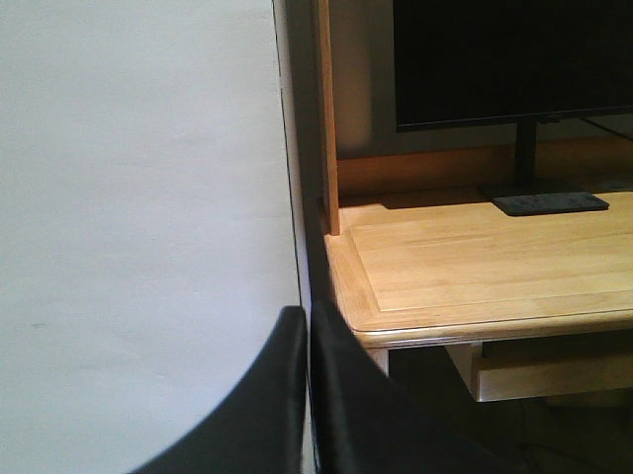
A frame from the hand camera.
Prompt: hey which is further back, the white wall at (138, 198) or point (483, 352)
Response: The white wall at (138, 198)

Prompt: Am I right that point (367, 183) is closer to the camera than point (208, 104), or not?
Response: No

Prompt: Depth order question: does point (183, 223) come after point (259, 16) going away from the camera?
Response: Yes

Prompt: From the camera, how far is point (605, 172)? Roughly is fine.
Response: 104cm

Prompt: Say how far the white wall at (138, 198) is from point (434, 141). Roughly is fine.
Response: 61cm

